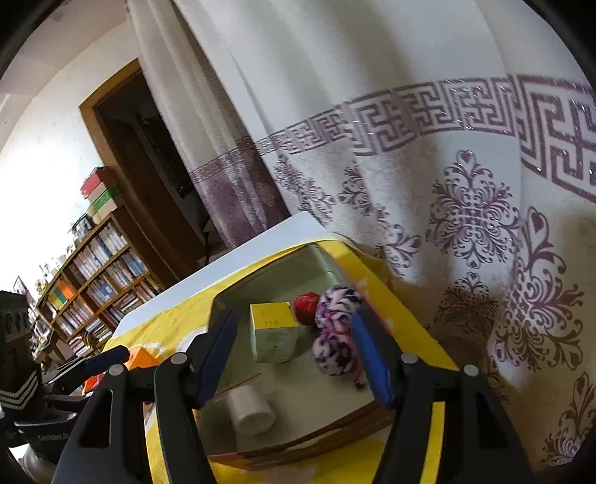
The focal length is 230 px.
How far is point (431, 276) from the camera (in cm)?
23.6
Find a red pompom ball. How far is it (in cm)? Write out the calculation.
Location: (305, 305)
Opposite edges: (301, 323), (308, 292)
Apparent span = sqrt((308 - 301)^2 + (323 - 292)^2) = 32 px
Physical span: about 3.7 cm
Distance = focal length * physical span / apparent span = 230 * 3.7 / 32 = 26.6 cm
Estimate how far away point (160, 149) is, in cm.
296.7
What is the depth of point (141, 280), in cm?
145.8
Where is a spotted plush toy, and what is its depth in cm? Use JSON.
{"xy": [334, 348], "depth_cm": 18.2}
